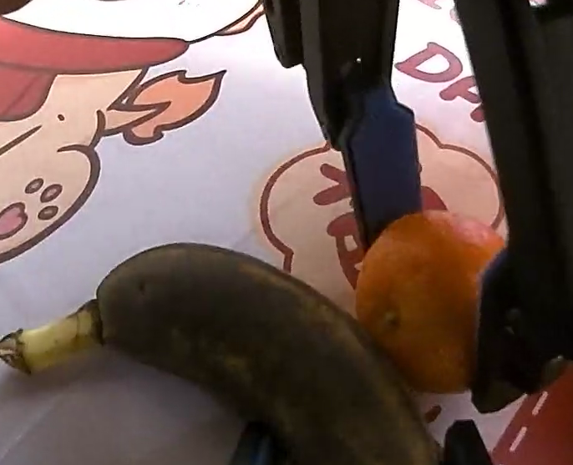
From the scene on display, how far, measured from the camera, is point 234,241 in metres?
0.159

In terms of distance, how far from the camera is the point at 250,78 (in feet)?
0.662

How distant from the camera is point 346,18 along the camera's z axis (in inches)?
3.91

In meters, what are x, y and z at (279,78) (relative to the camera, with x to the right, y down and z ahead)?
(-0.004, -0.063, 0.202)

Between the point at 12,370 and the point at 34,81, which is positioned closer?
the point at 12,370

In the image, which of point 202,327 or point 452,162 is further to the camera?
point 452,162

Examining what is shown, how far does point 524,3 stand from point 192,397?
0.121 metres

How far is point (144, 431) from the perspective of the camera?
0.415ft

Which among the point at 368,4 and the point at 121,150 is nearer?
the point at 368,4

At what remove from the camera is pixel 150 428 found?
12.7 centimetres

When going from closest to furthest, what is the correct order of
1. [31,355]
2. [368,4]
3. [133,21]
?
[368,4] < [31,355] < [133,21]

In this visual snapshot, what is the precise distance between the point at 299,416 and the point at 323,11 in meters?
0.083

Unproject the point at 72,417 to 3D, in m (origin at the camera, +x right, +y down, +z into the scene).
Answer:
(-0.062, 0.049, 0.128)

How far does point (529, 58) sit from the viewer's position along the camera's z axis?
0.167 ft

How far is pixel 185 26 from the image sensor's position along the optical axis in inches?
8.83

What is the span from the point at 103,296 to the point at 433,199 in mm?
110

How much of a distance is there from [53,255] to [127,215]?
0.093ft

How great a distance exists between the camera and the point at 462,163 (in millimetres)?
179

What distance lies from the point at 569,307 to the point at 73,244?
146 mm

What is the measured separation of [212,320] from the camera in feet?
0.378

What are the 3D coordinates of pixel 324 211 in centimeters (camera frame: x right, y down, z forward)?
(1.2, -0.7, 16.5)

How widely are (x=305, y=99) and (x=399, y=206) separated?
0.082m

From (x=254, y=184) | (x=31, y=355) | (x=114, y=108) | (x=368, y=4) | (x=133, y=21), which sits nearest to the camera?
(x=368, y=4)
